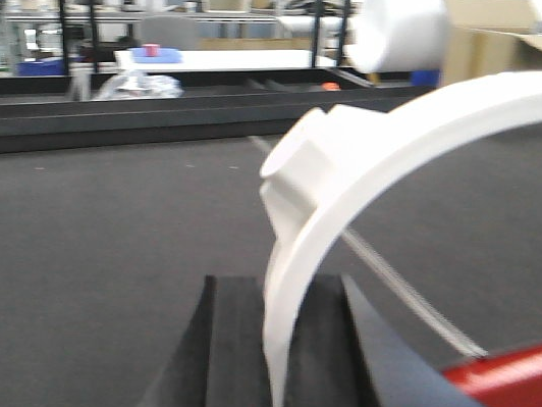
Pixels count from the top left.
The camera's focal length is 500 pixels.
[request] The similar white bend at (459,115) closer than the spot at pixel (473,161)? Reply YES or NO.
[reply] YES
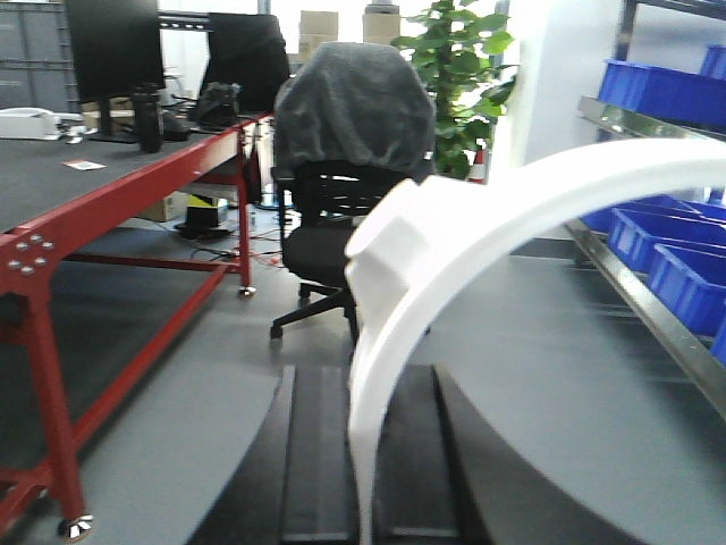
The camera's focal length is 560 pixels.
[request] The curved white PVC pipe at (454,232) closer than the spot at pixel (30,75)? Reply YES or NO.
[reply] YES
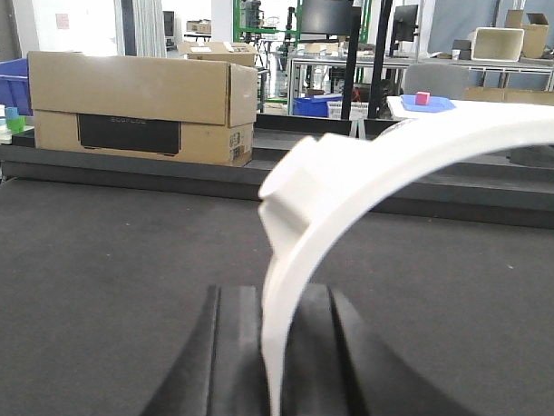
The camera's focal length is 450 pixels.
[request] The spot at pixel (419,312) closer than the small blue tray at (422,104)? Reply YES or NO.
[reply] YES
